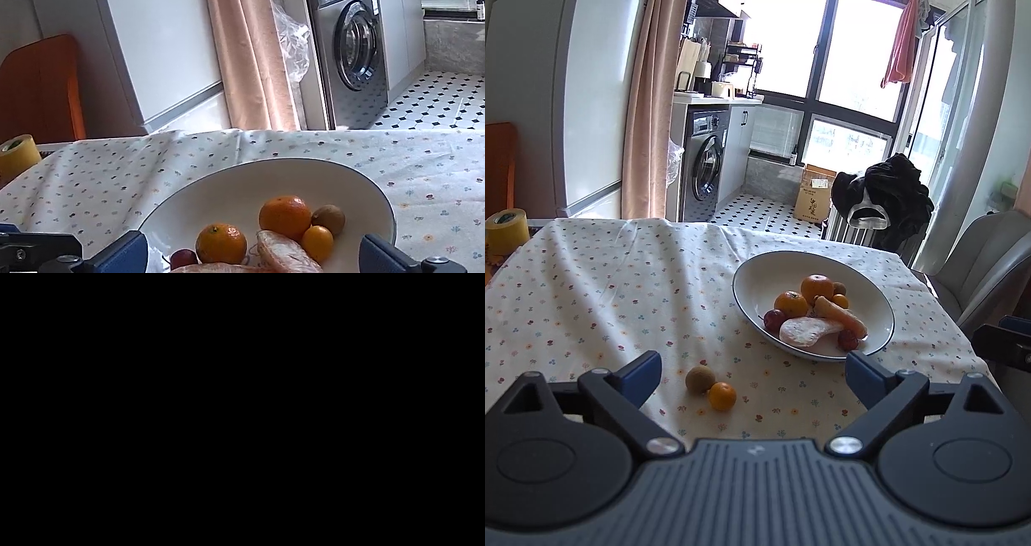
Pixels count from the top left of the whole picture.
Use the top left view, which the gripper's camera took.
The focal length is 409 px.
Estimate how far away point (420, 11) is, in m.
2.46
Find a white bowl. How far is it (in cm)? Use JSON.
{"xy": [381, 210], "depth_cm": 29.7}
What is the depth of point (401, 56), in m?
2.32
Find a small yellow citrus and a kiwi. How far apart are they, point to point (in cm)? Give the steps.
Small yellow citrus: at (317, 242), depth ≈ 29.9 cm
Kiwi: at (328, 217), depth ≈ 31.6 cm
Difference across the image ≈ 1.9 cm
Depth difference = 31.6 − 29.9 = 1.7 cm
Total distance = √(difference across the image² + depth difference²) = √(1.9² + 1.7²) = 2.5 cm
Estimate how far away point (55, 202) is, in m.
0.48
